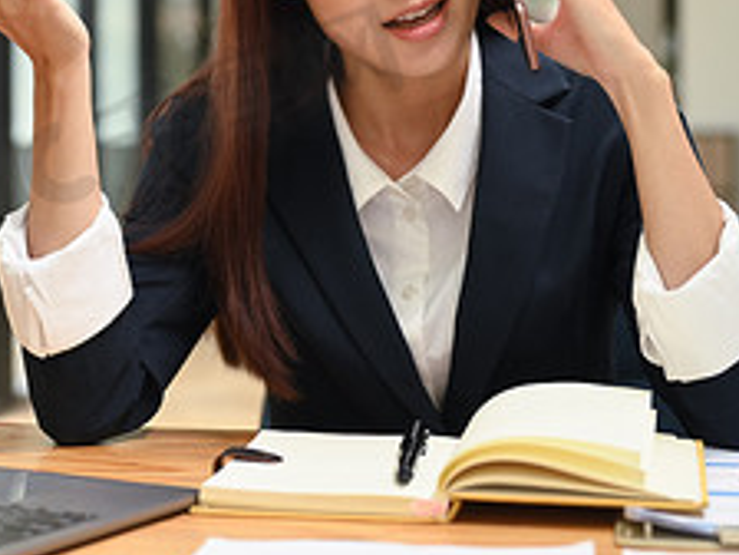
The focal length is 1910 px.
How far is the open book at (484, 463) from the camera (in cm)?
125.0
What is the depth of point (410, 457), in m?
1.332
